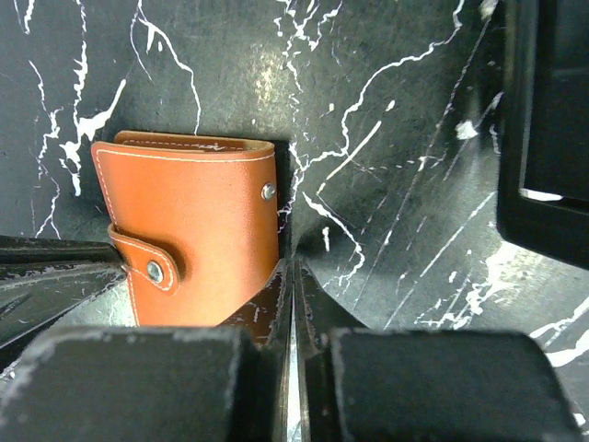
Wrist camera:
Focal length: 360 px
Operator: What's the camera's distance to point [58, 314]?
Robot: 5.7 inches
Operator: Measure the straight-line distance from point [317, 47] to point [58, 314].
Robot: 5.7 inches
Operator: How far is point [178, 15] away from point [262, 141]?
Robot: 2.1 inches
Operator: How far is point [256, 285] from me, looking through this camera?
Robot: 5.8 inches
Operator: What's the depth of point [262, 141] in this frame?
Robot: 5.4 inches
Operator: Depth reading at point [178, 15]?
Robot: 5.0 inches
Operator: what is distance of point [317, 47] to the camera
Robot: 4.7 inches
